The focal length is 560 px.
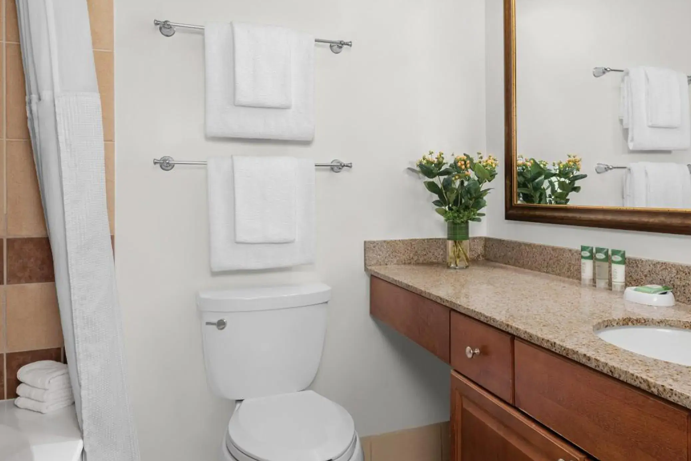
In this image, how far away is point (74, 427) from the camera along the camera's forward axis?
166 centimetres

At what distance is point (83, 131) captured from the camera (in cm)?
164

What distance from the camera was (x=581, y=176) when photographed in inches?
72.3

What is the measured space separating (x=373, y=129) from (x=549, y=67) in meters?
0.71

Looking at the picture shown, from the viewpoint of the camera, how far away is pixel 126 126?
6.34 feet

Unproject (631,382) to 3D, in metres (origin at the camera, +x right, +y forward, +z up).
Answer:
(0.48, 0.91, -0.26)

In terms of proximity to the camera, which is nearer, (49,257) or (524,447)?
(524,447)

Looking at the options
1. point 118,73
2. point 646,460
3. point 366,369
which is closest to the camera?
point 646,460

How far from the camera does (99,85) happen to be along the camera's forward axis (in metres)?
1.90

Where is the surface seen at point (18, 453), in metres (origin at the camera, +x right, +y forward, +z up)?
(-0.78, 1.46, -0.53)

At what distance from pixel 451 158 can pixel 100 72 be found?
1337mm

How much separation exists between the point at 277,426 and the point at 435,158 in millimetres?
1187

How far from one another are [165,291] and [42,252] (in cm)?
39

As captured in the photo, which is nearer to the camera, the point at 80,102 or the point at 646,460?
the point at 646,460

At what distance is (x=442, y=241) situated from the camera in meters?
2.32

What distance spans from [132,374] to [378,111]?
4.27 ft

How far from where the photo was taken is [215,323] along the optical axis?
1.92 meters

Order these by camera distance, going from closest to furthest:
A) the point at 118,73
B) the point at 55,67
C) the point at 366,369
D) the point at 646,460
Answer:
the point at 646,460, the point at 55,67, the point at 118,73, the point at 366,369

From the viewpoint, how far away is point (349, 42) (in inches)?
83.8

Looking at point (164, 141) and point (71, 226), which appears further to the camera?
point (164, 141)

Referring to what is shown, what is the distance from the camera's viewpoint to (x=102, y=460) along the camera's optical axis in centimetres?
164

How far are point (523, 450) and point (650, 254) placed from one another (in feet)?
2.34

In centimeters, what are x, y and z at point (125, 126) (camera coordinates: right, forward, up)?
(-73, 193, 35)
